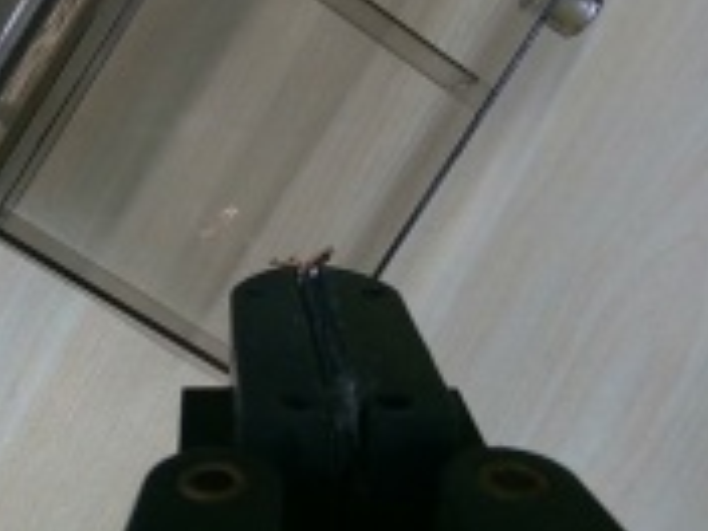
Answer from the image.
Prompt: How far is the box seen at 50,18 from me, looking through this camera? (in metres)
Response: It's roughly 0.205 metres from the lens.

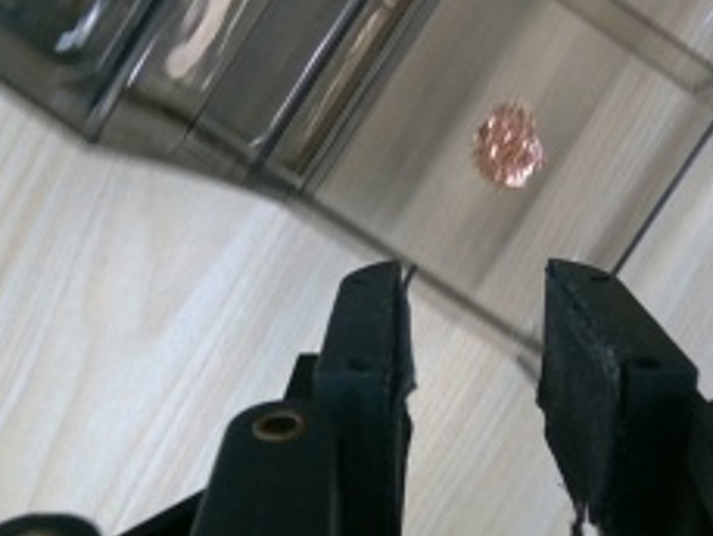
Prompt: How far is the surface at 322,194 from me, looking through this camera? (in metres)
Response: It's roughly 0.204 metres from the lens.

